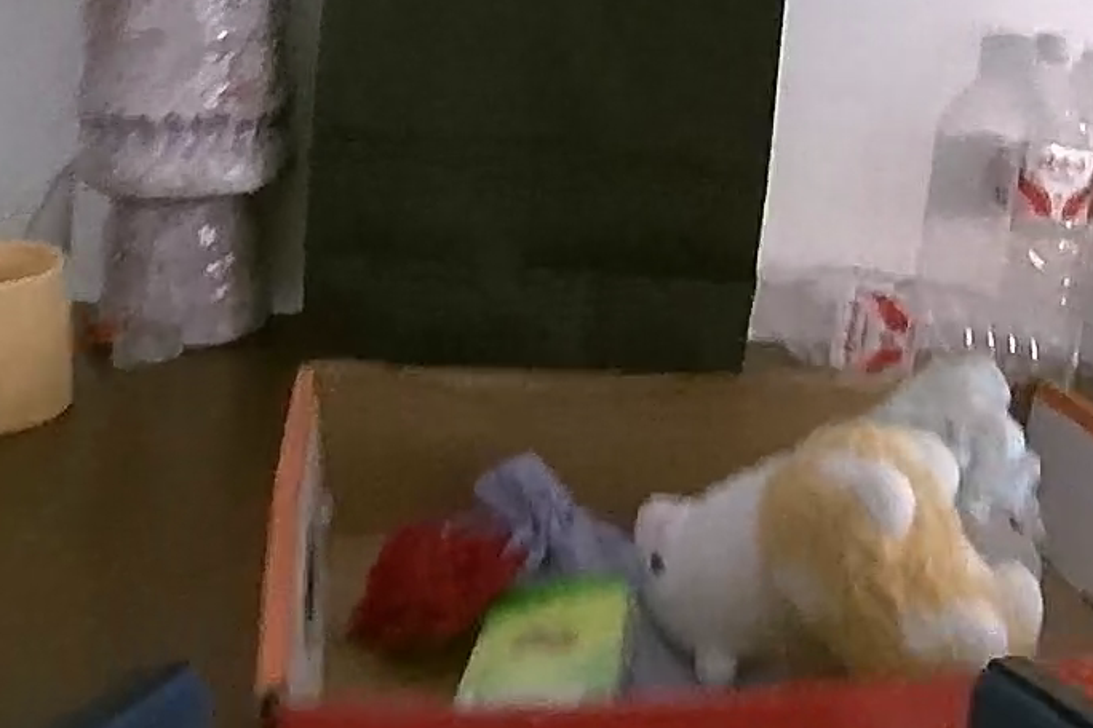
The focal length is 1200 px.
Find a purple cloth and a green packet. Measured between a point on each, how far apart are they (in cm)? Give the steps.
Purple cloth: pixel (545, 513), depth ≈ 44.8 cm
Green packet: pixel (548, 648), depth ≈ 36.4 cm
Offset in the image plane ≈ 3.3 cm
Depth offset = 44.8 − 36.4 = 8.4 cm
Total distance = √(offset in the image plane² + depth offset²) = √(3.3² + 8.4²) = 9.0 cm
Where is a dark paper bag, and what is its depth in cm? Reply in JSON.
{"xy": [545, 90], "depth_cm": 64.1}
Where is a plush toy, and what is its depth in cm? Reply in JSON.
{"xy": [833, 569], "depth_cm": 34.7}
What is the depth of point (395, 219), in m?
0.654
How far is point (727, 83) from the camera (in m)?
0.638
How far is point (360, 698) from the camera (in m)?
0.378
